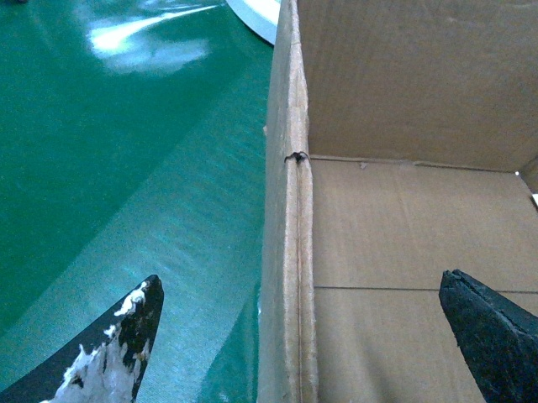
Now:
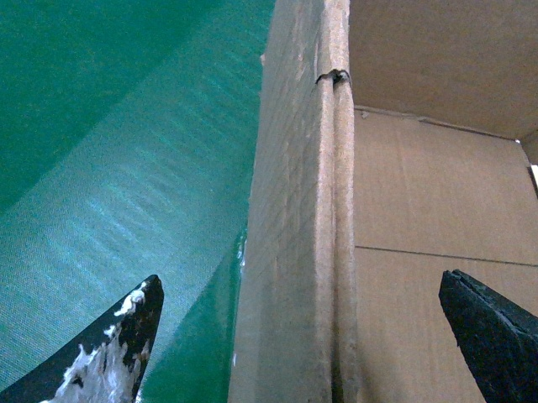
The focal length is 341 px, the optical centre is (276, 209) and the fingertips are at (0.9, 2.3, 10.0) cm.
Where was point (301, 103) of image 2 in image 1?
[281, 174]
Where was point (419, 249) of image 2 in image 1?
[428, 286]
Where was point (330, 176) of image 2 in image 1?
[295, 231]
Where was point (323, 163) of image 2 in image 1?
[288, 221]
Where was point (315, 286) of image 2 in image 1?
[284, 312]
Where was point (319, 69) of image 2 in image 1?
[285, 152]
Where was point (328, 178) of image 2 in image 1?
[292, 232]
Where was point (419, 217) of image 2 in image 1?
[426, 254]
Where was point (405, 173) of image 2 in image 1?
[407, 214]
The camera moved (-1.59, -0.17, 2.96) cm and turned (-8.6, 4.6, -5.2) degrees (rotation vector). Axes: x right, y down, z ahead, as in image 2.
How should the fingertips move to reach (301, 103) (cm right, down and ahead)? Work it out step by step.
Match in image 1: (281, 174)
Lens distortion: small
Corrected for the turn = (281, 174) rotated by (8.6, -4.6, 5.2) degrees = (259, 120)
Parallax in x = 259 − 301 = -42 px
Pixels from centre = 259 − 276 = -17 px
Depth = (focal length × move right − pixels from centre × move ahead) ÷ parallax = (341 × (-1.59) − (-17) × 2.96) ÷ (-42) = (-542.19 − (-50.32)) ÷ (-42) = -491.87 ÷ (-42) = 11.7 cm
Right of the camera = (x − centre x) × depth ÷ focal length = (301 − 276) × 11.7 ÷ 341 = 0.9 cm
Down from the camera = (y − centre y) × depth ÷ focal length = (103 − 209) × 11.7 ÷ 341 = -3.6 cm
Offset = (right, down, depth) − fingertips = (0.9, -3.6, 11.7) − (0.9, 2.3, 10.0) = (0.0, -5.9, 1.7) cm
Would the fingertips close on that exact spot? no
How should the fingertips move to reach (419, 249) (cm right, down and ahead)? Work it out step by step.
Match in image 1: (428, 286)
Lens distortion: small
Corrected for the turn = (428, 286) rotated by (8.6, -4.6, 5.2) degrees = (388, 244)
Parallax in x = 388 − 419 = -31 px
Pixels from centre = 388 − 276 = 112 px
Depth = (focal length × move right − pixels from centre × move ahead) ÷ parallax = (341 × (-1.59) − 112 × 2.96) ÷ (-31) = (-542.19 − 331.52) ÷ (-31) = -873.71 ÷ (-31) = 28.2 cm
Right of the camera = (x − centre x) × depth ÷ focal length = (419 − 276) × 28.2 ÷ 341 = 11.8 cm
Down from the camera = (y − centre y) × depth ÷ focal length = (249 − 209) × 28.2 ÷ 341 = 3.3 cm
Offset = (right, down, depth) − fingertips = (11.8, 3.3, 28.2) − (0.9, 2.3, 10.0) = (10.9, 1.0, 18.2) cm
Would the fingertips close on that exact spot? no
